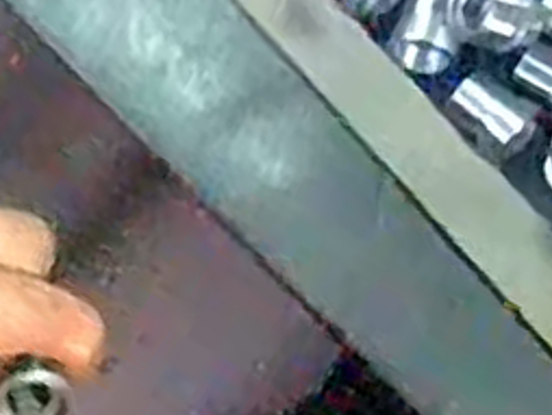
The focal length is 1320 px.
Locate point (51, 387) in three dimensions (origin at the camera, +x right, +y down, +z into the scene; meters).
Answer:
(-0.053, 0.042, 0.311)

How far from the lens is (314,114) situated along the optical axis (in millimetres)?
399

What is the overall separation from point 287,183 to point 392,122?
0.036 metres

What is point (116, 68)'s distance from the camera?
0.406m

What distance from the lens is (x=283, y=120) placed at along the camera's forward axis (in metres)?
0.399

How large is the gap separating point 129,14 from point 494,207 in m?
0.128

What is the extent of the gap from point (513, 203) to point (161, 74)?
0.113m

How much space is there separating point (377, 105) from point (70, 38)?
0.321 feet

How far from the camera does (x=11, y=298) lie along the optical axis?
0.932ft

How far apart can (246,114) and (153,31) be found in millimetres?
40

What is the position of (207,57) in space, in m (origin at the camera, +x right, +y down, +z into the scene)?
(-0.021, -0.046, 0.407)

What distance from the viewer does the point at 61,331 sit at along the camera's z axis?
30.0 cm

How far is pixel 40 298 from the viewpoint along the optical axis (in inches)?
11.45

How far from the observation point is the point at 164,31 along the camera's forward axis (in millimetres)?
409

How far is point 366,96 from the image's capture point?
396 millimetres

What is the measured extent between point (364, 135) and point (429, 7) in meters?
0.043

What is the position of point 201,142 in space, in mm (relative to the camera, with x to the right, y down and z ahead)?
(-23, -20, 399)

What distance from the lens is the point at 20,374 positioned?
1.009 feet
